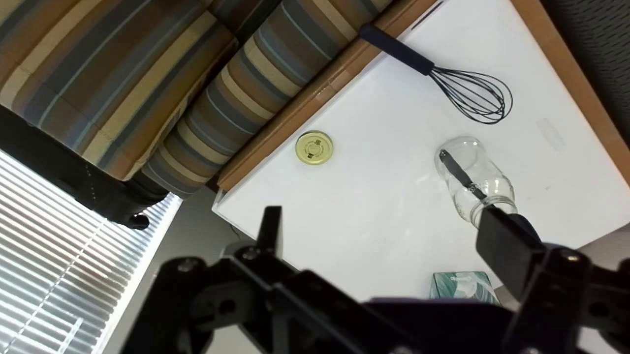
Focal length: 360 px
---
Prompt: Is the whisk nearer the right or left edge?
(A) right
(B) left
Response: (A)

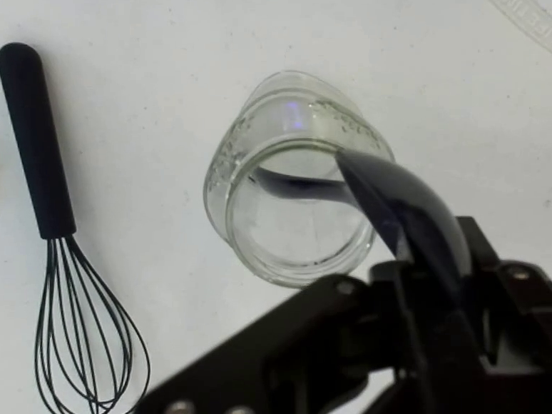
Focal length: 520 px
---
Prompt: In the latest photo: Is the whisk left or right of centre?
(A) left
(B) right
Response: (A)

